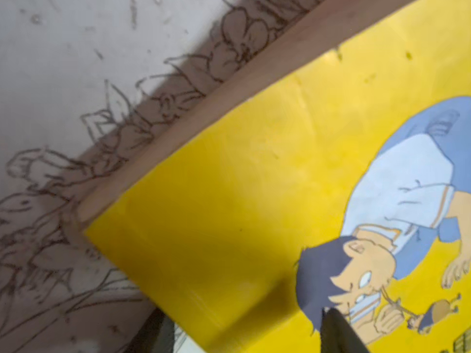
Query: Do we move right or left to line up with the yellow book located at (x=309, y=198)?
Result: right
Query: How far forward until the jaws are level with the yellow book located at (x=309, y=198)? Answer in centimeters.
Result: 1.1
